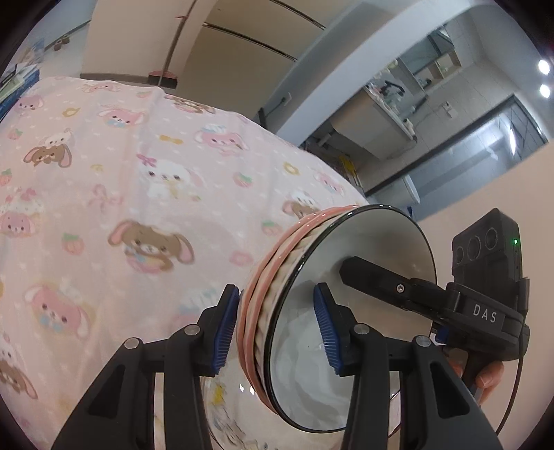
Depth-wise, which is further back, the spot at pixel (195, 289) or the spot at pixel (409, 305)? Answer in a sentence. Of the spot at pixel (195, 289) and the spot at pixel (409, 305), the camera is farther from the spot at pixel (195, 289).
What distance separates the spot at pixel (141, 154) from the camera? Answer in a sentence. The distance from the camera to the spot at pixel (141, 154) is 0.21 m.
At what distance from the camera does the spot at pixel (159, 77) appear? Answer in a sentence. From the viewpoint of this photo, the spot at pixel (159, 77) is 0.94 m away.
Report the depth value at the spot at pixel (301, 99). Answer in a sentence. Along the camera's viewing axis, the spot at pixel (301, 99) is 1.19 m out.
